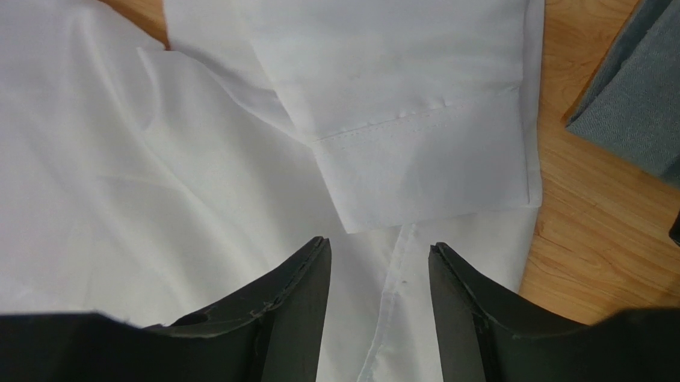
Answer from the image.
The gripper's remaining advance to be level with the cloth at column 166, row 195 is 2.9 inches.
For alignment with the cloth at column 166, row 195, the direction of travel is left.
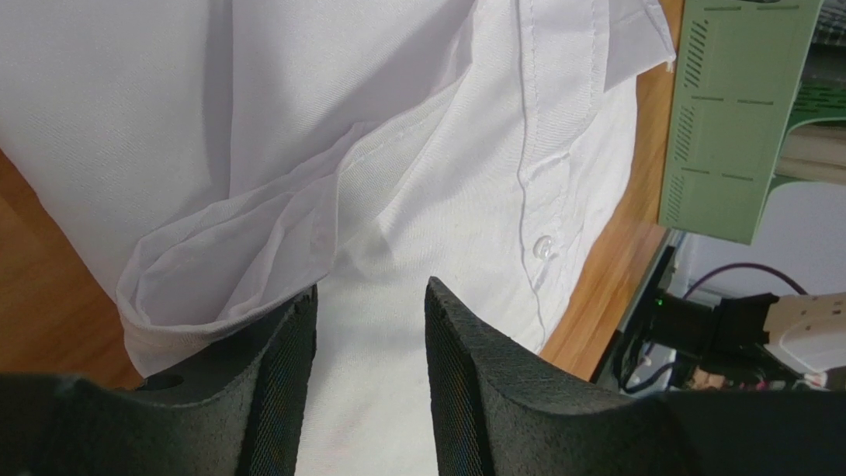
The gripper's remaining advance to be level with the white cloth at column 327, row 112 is 1.0 inches.
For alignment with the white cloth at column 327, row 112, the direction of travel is left.
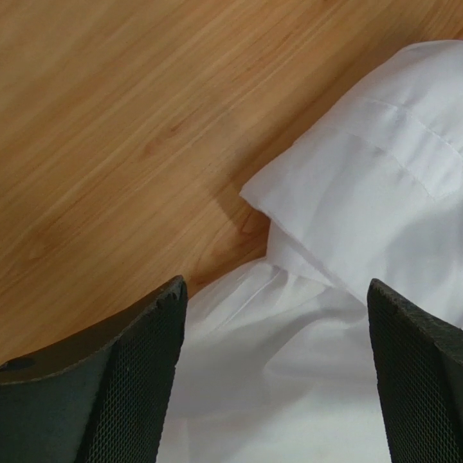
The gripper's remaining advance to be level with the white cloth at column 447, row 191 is 3.1 inches.
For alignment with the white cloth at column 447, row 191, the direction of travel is right.
